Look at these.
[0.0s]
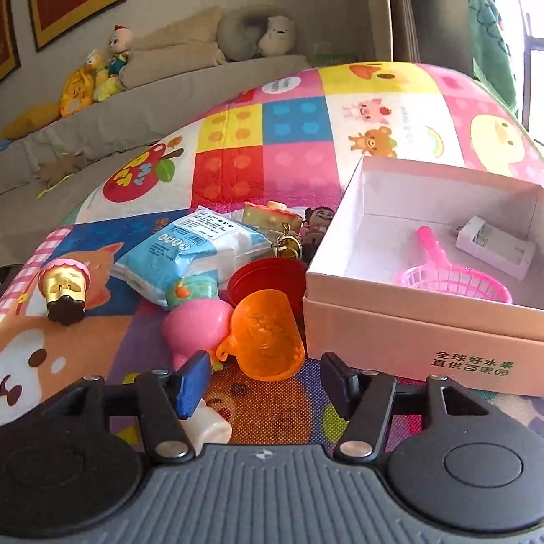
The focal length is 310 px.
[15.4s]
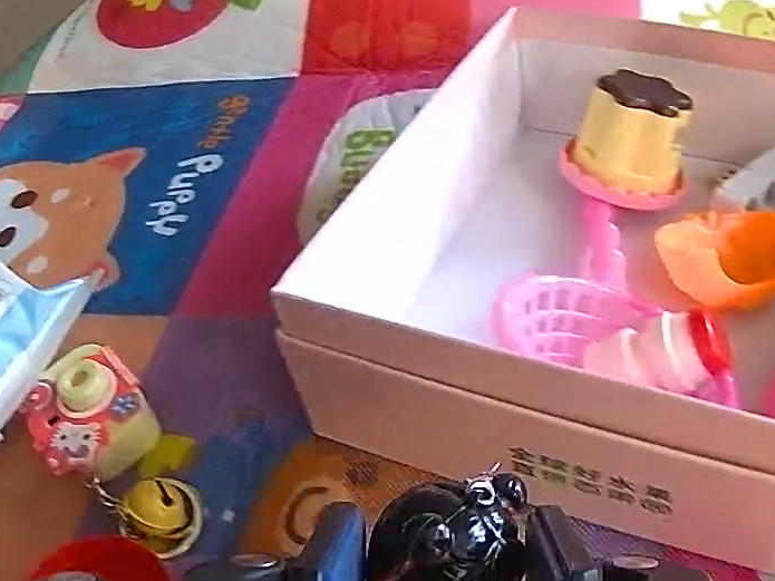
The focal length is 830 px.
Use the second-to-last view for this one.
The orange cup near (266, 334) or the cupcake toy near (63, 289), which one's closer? The orange cup
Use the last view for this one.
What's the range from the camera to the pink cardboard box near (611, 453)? 21.5 cm
